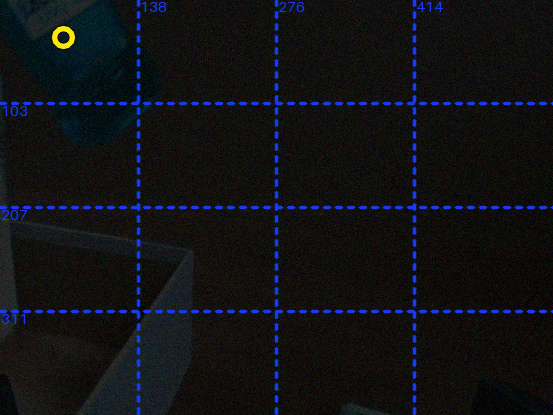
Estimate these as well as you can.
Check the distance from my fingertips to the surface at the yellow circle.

about 25.2 cm

